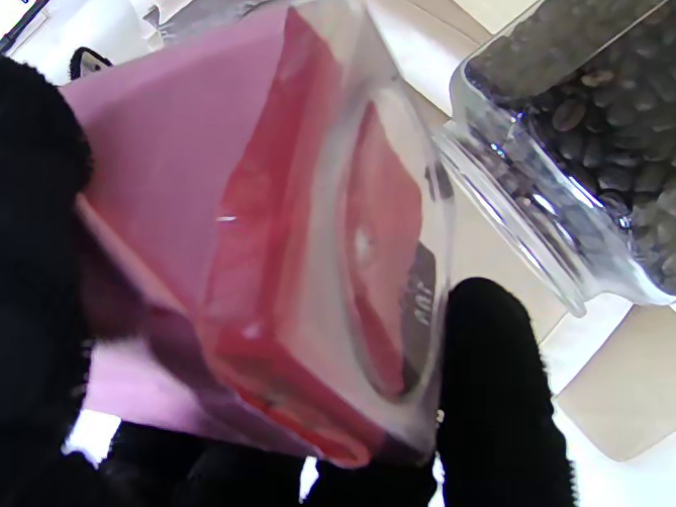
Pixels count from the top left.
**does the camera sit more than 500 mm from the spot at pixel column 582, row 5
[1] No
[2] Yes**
1

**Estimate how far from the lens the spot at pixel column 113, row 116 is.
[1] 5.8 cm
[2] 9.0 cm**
2

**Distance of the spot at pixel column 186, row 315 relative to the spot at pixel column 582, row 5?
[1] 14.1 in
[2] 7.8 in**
2

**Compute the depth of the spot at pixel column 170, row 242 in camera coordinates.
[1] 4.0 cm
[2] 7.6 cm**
2

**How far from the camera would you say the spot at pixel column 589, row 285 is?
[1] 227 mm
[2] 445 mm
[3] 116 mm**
1

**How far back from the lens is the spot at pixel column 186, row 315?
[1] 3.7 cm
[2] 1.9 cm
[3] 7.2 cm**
3

